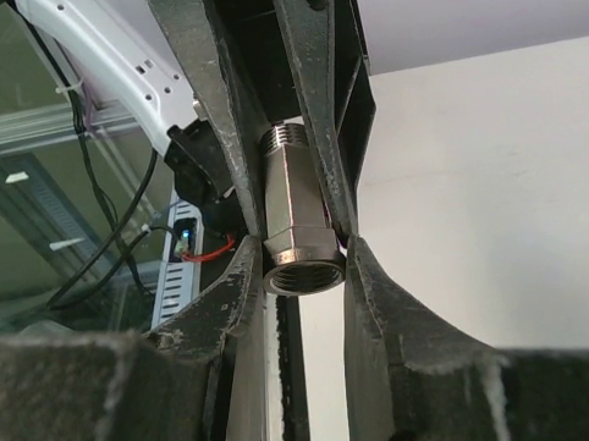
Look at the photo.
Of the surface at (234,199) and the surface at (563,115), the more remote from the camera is the surface at (563,115).
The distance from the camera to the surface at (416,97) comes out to 0.649 meters.
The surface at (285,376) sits 0.434 meters from the camera.
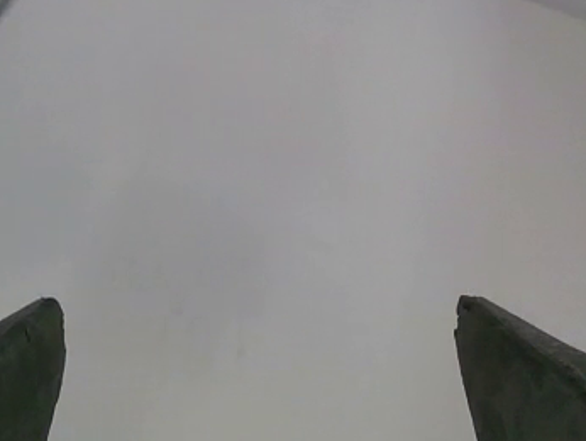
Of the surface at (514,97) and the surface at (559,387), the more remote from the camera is the surface at (514,97).
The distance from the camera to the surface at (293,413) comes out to 0.392 meters.
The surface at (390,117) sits 0.535 meters from the camera.
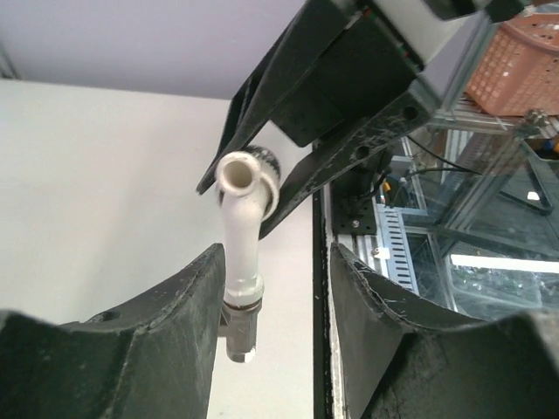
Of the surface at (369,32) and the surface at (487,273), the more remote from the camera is the surface at (487,273).
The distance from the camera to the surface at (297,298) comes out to 0.459 meters.
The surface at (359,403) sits 0.092 meters from the camera.
